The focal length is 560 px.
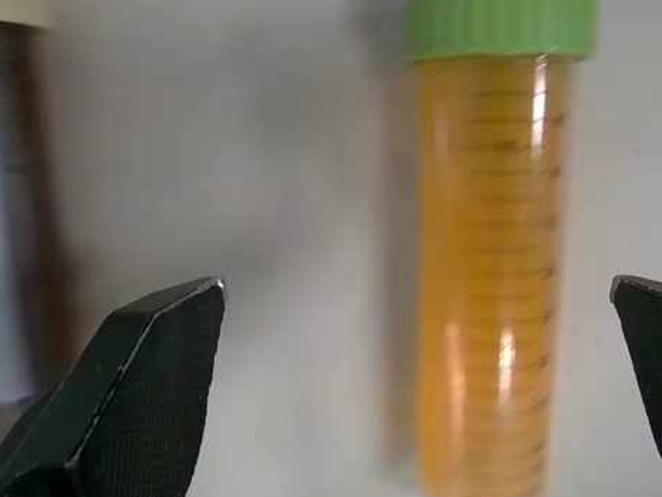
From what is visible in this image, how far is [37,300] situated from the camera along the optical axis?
122mm

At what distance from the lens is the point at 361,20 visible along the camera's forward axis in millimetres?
122

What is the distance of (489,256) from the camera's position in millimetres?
118

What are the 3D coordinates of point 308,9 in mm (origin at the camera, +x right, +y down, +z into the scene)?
(-5, -52, 123)

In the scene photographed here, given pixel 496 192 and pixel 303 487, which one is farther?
pixel 303 487

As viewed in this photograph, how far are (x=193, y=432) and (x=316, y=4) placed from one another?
0.090m

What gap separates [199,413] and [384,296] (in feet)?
0.198

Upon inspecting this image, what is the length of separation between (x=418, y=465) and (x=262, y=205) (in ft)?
0.256

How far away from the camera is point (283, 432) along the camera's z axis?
0.479 feet

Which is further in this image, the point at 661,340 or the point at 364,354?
the point at 364,354

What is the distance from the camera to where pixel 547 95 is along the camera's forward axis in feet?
0.362

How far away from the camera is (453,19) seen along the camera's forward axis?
0.105m

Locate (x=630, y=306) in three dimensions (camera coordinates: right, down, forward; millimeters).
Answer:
(51, 10, 92)

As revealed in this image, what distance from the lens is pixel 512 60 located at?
0.107m

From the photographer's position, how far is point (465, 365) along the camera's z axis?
0.127 m

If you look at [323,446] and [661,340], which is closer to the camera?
[661,340]

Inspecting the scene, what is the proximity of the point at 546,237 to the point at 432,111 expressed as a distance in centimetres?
3.7

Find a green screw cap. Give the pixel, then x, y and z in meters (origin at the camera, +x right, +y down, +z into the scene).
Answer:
[502, 19], at (0.032, -0.043, 0.102)
